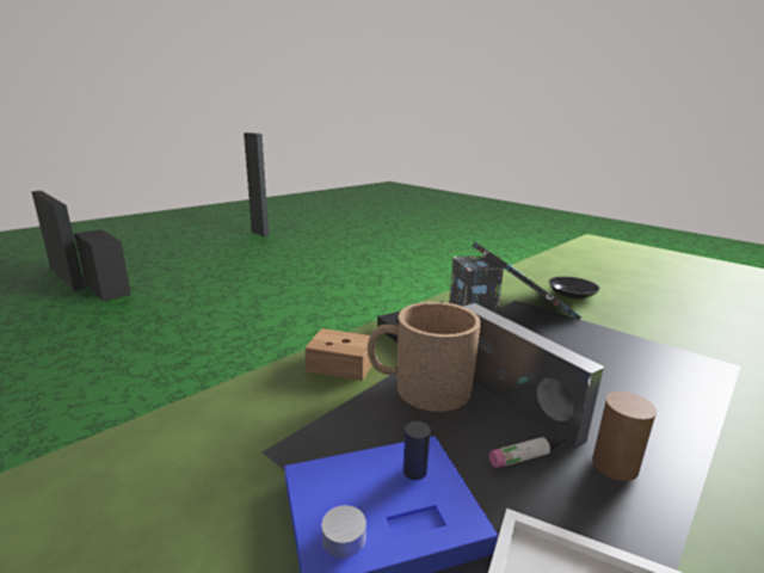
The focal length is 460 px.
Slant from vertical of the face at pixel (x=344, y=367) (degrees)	0
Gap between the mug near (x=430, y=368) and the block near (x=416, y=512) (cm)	6.8
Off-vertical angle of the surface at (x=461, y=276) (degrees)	0
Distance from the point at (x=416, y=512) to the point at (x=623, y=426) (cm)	21.0
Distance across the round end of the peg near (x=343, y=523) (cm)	3.3
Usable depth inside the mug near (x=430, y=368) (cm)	9.6
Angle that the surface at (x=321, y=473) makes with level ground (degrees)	0
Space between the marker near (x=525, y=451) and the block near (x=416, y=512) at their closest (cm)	4.8
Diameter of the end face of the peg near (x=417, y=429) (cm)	2.3
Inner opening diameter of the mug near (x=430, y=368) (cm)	8.7
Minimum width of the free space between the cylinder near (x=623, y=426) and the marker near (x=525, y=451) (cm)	2.7
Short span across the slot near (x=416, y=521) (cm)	2.2
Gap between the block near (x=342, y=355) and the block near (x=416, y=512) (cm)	14.8
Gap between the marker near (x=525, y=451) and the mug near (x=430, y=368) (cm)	8.6
